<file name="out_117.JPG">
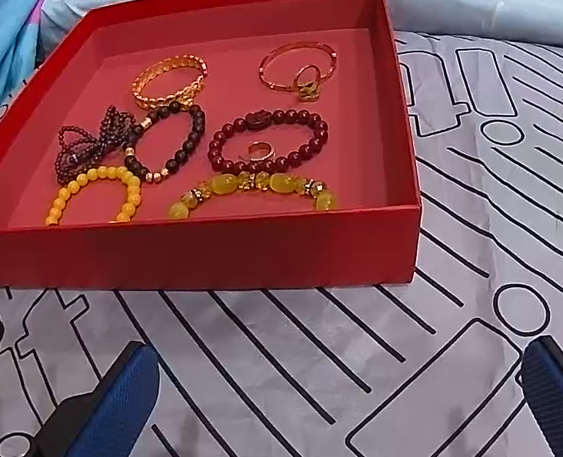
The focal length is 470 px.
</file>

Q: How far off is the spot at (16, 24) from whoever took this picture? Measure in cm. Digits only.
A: 40.2
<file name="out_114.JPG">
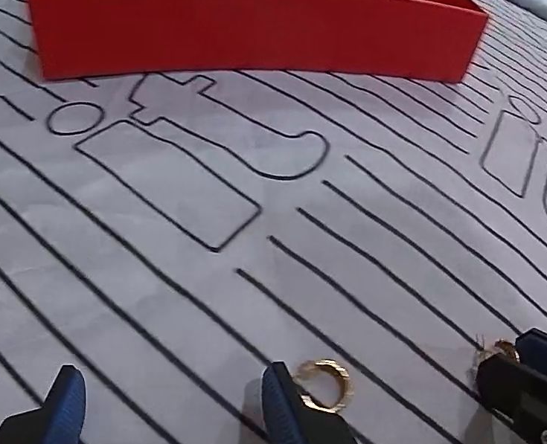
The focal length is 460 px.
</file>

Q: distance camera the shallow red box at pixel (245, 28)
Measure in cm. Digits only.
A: 20.4
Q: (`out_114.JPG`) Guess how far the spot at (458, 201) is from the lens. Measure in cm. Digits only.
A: 19.5
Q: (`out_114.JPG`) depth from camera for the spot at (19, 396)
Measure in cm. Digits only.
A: 11.1
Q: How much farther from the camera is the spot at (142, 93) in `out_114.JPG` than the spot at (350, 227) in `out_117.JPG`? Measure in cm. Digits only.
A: 3.0
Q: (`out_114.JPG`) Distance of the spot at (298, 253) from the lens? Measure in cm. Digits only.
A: 16.1
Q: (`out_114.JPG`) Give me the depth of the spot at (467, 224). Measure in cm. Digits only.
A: 18.7
